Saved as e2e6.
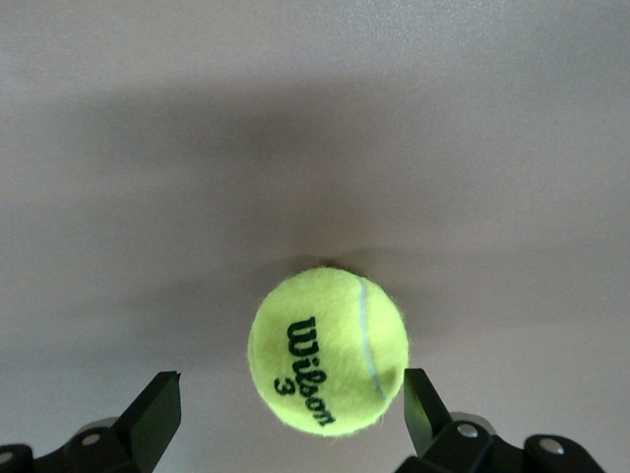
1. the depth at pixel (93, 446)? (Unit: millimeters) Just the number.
100
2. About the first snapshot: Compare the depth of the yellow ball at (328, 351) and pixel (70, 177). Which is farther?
pixel (70, 177)
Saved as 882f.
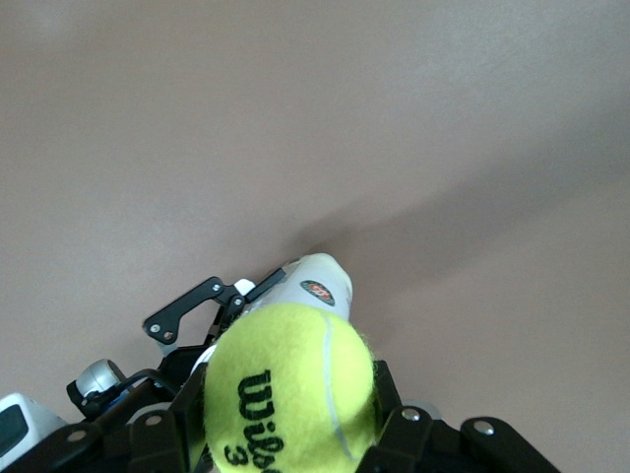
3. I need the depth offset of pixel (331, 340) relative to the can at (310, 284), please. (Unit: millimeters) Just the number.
-124
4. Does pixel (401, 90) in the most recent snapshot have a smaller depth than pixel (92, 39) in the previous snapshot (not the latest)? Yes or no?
No
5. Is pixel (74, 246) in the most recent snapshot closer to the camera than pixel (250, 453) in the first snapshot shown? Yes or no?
No
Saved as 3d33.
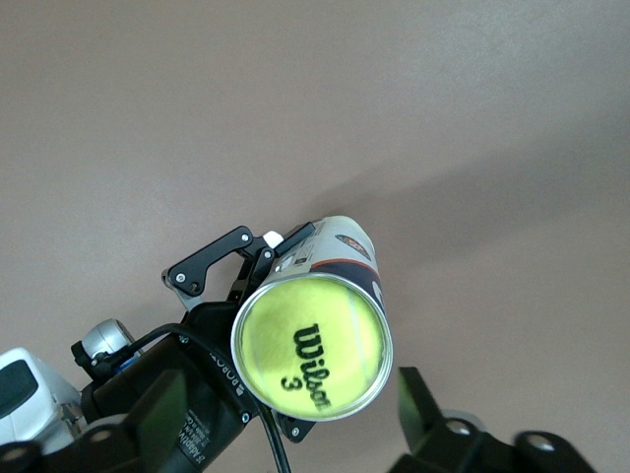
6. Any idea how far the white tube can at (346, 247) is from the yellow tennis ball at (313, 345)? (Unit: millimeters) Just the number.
62
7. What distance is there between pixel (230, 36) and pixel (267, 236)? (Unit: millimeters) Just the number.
213
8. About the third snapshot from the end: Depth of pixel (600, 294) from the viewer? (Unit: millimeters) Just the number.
184
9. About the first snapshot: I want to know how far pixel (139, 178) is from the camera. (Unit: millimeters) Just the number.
169
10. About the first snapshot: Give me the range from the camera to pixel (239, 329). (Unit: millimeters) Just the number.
204
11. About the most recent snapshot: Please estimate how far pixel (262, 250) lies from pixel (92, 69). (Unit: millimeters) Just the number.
276
